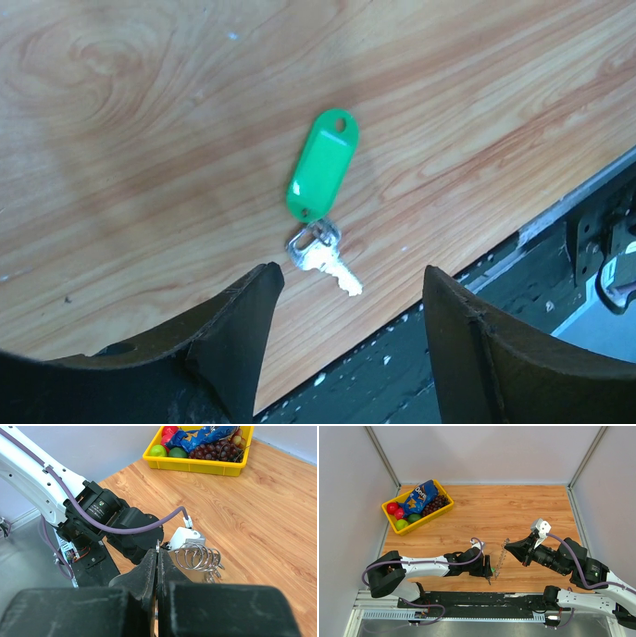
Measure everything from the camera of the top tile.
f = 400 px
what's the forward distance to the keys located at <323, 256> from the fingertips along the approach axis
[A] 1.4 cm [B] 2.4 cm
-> B
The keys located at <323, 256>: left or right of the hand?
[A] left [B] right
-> A
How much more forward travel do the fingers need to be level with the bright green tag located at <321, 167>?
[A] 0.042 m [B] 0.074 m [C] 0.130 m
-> A
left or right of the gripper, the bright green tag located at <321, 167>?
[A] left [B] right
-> A
